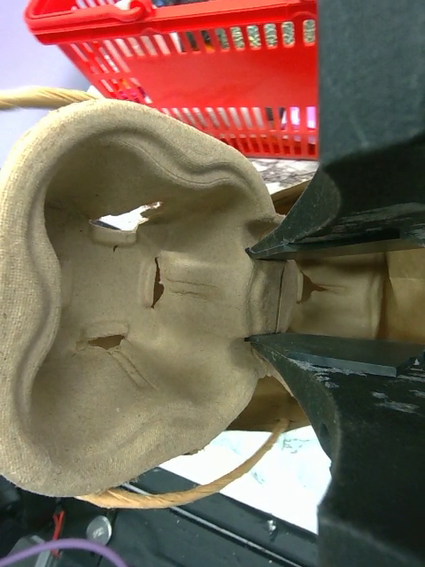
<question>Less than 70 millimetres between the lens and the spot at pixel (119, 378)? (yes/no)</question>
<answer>No</answer>
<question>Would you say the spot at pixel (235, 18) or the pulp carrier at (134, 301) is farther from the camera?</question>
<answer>The spot at pixel (235, 18)</answer>
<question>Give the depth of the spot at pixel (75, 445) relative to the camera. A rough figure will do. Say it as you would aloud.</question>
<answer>Ninety-one millimetres</answer>
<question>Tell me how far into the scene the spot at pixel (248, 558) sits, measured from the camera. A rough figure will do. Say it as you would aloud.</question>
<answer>Three hundred forty-five millimetres</answer>
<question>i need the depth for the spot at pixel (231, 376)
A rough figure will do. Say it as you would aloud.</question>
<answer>One hundred thirty-five millimetres</answer>
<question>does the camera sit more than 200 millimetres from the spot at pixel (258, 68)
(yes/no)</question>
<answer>Yes</answer>
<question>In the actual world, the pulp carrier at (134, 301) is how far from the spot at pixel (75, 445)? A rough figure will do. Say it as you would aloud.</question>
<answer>Sixty-five millimetres</answer>
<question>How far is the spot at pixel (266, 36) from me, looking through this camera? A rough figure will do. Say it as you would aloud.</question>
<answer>Three hundred ten millimetres</answer>
